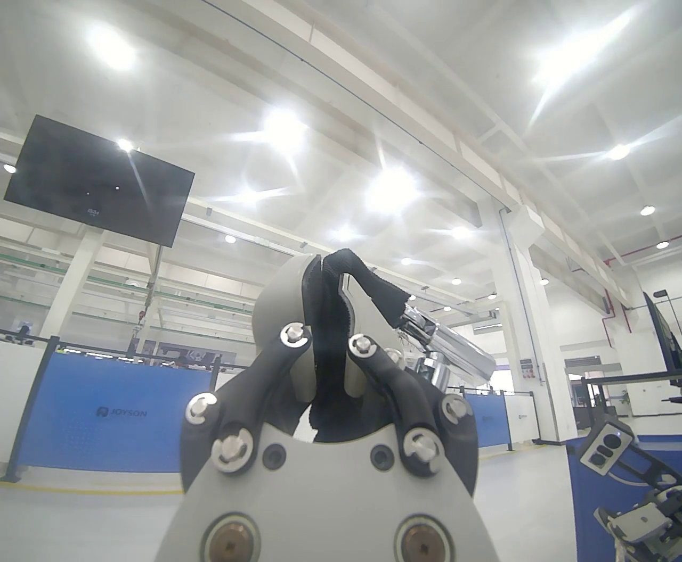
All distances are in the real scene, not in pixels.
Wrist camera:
the spot at column 92, row 203 / the spot at column 324, row 42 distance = 3.30m
lens-to-spot at column 118, row 277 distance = 6.28m
depth of the spot at column 441, row 13 = 2.99m
the spot at column 192, row 275/the spot at column 324, row 42 closer to camera = the spot at column 324, row 42
farther object (the spot at column 156, row 491 | the spot at column 575, row 269) = the spot at column 575, row 269
direct distance the spot at column 575, row 269–the spot at column 156, row 491 = 10.95m
distance camera to the spot at column 92, row 203 = 2.16m
distance between the spot at column 441, row 13 and the spot at column 118, row 277 = 8.31m
